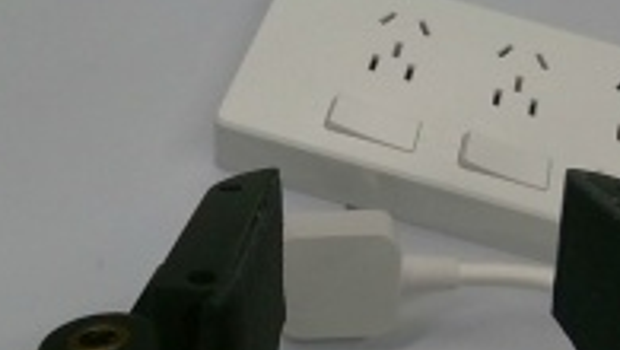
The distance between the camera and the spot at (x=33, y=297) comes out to 210 mm.
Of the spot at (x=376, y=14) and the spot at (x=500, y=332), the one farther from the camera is the spot at (x=376, y=14).
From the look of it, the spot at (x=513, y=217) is 214 mm from the camera.
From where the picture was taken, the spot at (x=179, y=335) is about 77 mm away.
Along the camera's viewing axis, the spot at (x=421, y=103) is 231 mm out.
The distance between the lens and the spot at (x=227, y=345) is 76 mm.
